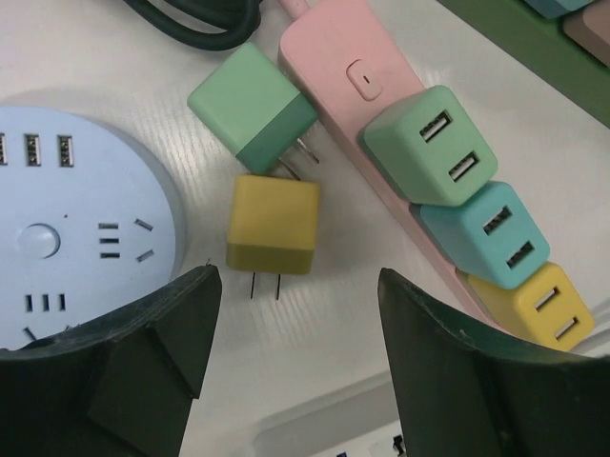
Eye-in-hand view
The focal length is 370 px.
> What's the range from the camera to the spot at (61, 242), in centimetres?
The camera is 15.3 centimetres from the spot at (61, 242).
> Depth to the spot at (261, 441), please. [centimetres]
20.9 centimetres, roughly.
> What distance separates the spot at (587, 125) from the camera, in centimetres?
Depth: 22.1 centimetres.
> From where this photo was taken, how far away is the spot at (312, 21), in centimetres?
Roughly 15.8 centimetres.
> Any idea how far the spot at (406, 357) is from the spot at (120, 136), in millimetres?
My estimate is 141 millimetres.
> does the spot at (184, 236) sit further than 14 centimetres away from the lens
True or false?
true
